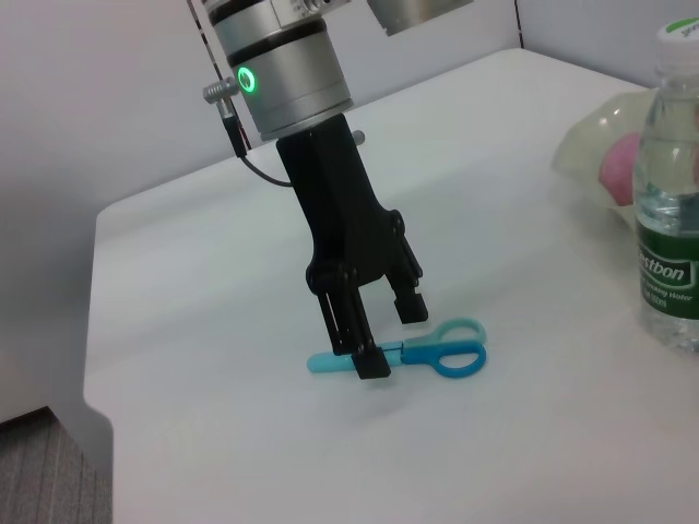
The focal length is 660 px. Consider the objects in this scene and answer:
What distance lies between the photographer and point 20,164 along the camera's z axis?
760mm

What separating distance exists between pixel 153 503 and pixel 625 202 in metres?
0.36

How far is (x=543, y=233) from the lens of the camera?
51.7 cm

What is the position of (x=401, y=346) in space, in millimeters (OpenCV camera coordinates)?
(30, 55, 439)

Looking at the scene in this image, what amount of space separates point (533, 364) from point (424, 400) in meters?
0.07

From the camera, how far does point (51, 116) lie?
2.452 feet

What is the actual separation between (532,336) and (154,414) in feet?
0.86

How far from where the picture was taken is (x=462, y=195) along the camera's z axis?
601mm

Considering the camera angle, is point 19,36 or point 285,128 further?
point 19,36

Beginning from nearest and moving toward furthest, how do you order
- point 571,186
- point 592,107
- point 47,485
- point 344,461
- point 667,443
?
point 667,443 → point 344,461 → point 571,186 → point 592,107 → point 47,485

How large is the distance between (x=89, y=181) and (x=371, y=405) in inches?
21.32

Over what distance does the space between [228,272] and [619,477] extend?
38.2cm

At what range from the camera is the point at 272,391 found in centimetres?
45.0

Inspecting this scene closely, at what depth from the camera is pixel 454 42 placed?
0.88m

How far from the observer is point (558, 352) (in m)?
0.41

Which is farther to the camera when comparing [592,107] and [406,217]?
[592,107]

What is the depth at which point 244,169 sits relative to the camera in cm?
80.4

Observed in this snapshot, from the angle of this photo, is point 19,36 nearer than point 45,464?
Yes

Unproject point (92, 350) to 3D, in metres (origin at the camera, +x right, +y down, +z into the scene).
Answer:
(-0.221, 0.073, 0.558)

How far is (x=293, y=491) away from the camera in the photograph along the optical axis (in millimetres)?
374

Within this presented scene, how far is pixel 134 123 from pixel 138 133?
0.01 metres

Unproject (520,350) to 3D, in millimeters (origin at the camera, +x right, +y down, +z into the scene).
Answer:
(103, 55, 416)

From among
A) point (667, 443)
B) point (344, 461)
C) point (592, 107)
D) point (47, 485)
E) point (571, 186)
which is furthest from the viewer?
point (47, 485)
